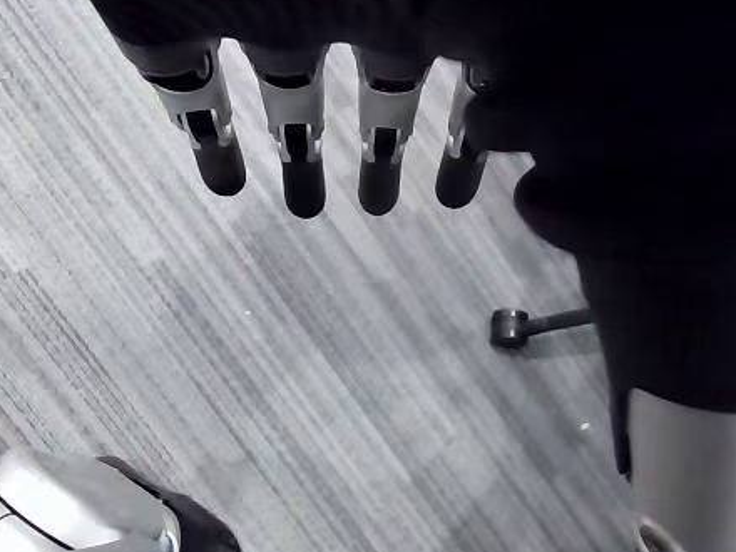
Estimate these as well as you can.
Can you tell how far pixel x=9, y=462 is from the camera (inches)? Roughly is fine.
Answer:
12 inches
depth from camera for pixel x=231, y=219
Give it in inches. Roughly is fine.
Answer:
25 inches
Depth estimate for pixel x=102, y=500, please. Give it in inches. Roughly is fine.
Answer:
12 inches
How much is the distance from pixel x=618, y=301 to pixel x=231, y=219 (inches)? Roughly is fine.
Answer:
24 inches
